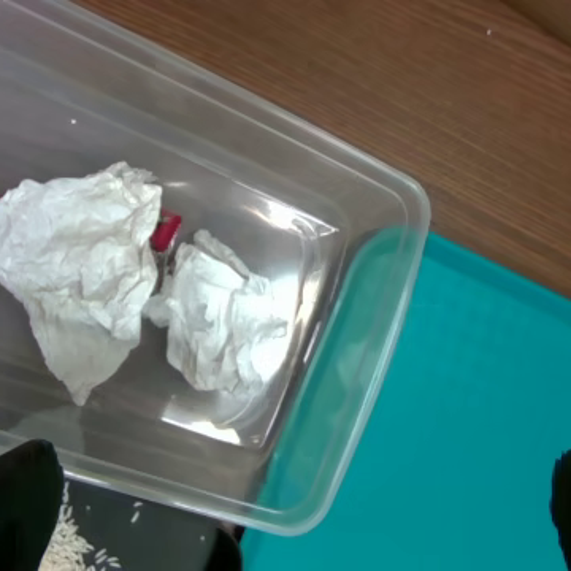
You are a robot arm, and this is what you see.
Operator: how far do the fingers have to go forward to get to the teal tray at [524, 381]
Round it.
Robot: 26 centimetres
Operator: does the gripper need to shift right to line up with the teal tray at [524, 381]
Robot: yes
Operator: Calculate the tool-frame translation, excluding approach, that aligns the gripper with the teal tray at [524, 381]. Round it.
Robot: 17 centimetres to the right, 17 centimetres down
